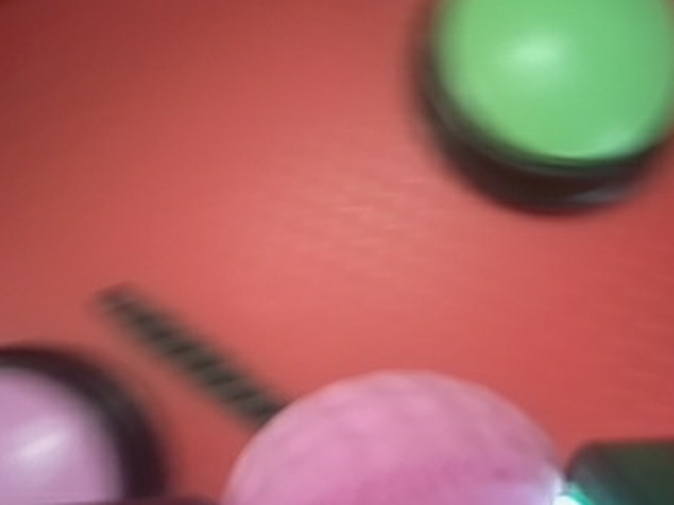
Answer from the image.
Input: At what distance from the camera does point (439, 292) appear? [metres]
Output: 0.225
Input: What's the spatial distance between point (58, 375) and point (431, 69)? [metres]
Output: 0.146
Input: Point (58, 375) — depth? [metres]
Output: 0.218
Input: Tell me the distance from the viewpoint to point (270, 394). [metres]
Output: 0.224
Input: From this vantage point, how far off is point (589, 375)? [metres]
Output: 0.217
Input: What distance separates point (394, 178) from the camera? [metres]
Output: 0.233
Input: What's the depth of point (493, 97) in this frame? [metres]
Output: 0.198
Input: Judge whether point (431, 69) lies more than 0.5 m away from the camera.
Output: No
